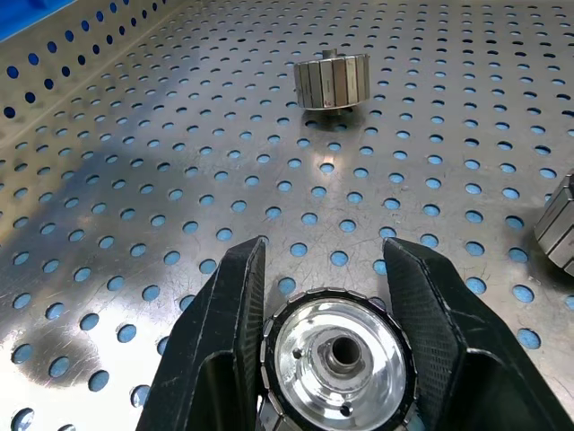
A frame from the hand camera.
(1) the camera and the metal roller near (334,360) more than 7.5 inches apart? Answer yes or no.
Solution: No.
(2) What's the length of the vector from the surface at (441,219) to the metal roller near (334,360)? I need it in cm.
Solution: Just about 7.7 centimeters.
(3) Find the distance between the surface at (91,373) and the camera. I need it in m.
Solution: Roughly 0.107 meters.
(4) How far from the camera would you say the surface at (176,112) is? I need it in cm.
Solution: 19.7 centimeters from the camera.
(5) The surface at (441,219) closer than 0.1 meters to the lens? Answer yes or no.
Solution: No.
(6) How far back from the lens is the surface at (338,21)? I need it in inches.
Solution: About 10.2 inches.
